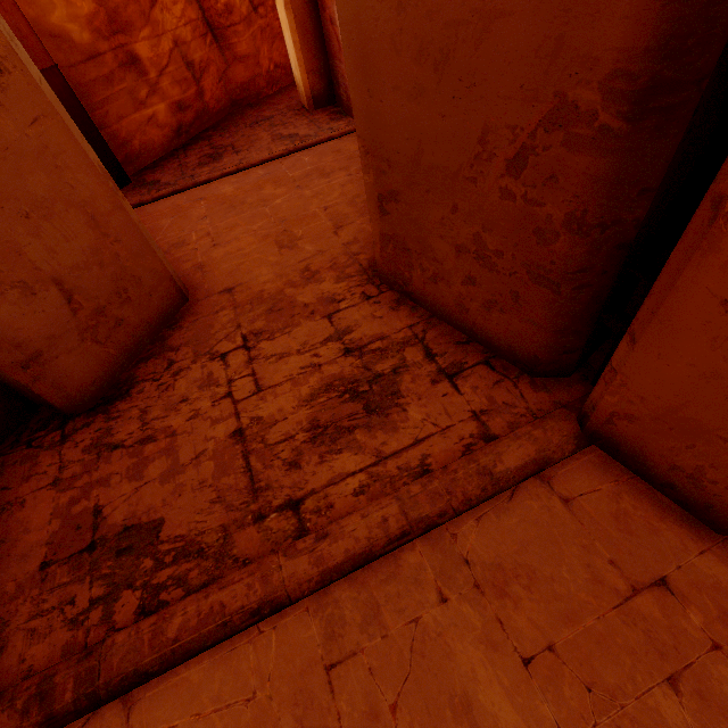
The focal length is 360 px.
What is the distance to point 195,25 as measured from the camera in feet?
26.1

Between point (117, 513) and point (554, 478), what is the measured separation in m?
3.33

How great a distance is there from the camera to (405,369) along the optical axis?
10.9 feet

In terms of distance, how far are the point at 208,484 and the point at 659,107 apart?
352 cm

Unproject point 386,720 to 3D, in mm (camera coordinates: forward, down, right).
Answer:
(1917, 1878, 117)

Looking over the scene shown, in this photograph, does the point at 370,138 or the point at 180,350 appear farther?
the point at 180,350

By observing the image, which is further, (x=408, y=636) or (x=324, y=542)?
(x=324, y=542)

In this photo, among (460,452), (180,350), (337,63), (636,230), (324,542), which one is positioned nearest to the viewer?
(636,230)

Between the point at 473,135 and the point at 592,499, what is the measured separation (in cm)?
244

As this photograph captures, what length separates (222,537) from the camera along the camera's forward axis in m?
2.65

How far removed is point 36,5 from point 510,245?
8.66 metres

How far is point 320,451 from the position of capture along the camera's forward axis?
296 centimetres

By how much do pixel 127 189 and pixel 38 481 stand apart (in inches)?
245

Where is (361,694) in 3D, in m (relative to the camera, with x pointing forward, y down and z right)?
(2.00, 1.81, -0.02)

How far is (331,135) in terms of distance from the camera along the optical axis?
7.10 m

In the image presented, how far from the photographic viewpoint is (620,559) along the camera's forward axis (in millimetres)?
2191

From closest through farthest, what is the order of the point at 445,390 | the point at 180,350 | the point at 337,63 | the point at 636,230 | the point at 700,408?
the point at 700,408 → the point at 636,230 → the point at 445,390 → the point at 180,350 → the point at 337,63

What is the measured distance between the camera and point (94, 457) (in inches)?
129

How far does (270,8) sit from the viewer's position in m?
8.93

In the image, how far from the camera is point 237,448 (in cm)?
309

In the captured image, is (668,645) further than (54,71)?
No

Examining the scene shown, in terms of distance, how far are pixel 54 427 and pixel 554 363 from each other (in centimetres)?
465

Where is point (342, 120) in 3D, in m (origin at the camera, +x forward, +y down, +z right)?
(7.67, -5.14, -0.44)
